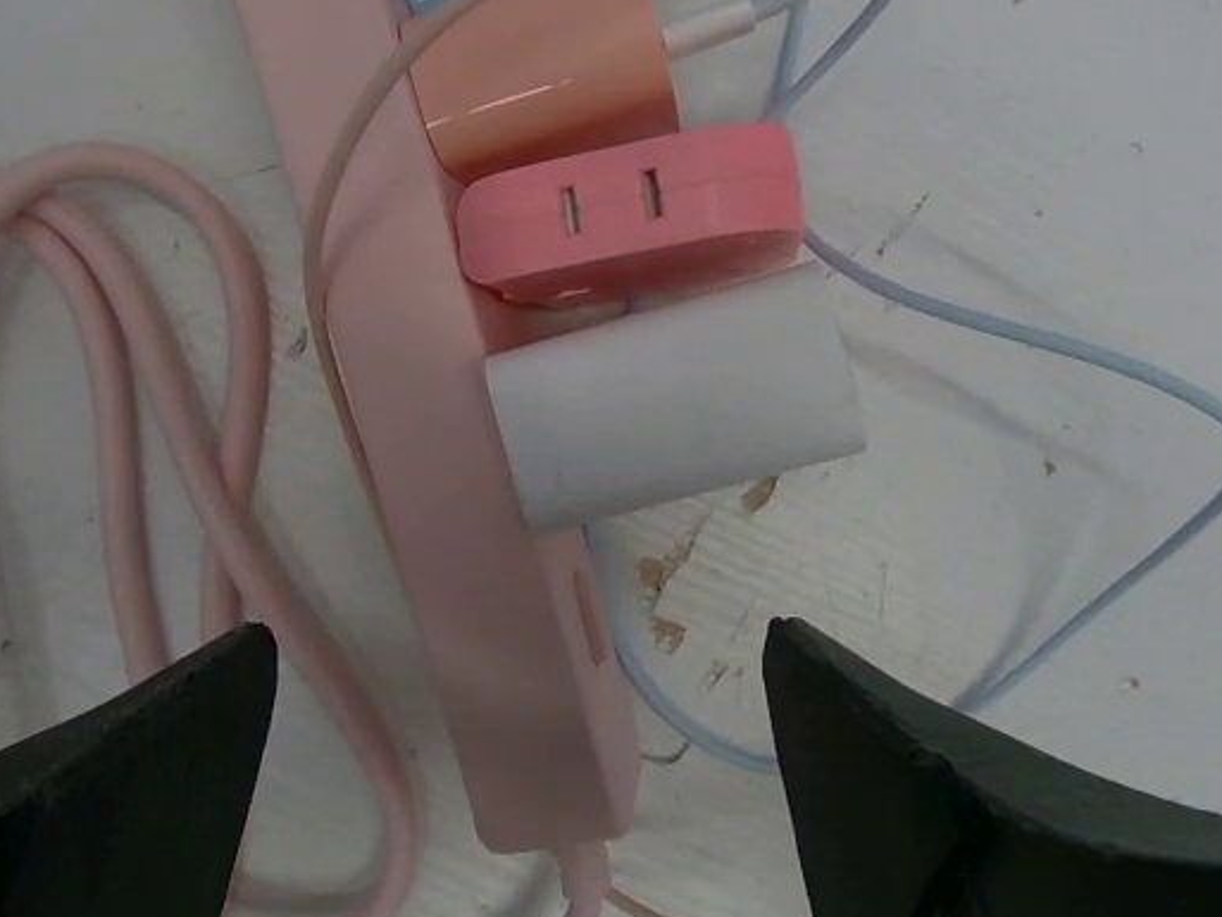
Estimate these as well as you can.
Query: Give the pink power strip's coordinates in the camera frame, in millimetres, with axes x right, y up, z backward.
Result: (-23, 9, -158)
